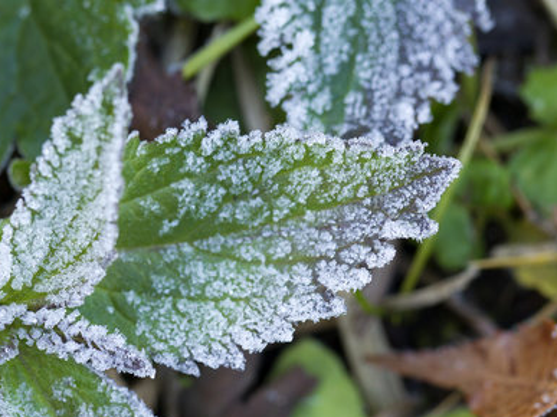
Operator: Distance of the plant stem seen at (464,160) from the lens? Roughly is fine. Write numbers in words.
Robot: eighteen centimetres
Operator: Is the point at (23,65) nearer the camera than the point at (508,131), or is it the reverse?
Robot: the point at (23,65)
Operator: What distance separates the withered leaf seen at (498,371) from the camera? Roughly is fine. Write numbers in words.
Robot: seventeen centimetres
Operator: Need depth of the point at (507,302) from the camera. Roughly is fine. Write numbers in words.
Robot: nineteen centimetres
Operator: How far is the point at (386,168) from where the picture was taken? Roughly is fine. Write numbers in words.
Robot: thirteen centimetres
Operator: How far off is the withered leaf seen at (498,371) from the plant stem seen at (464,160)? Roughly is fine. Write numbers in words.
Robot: three centimetres
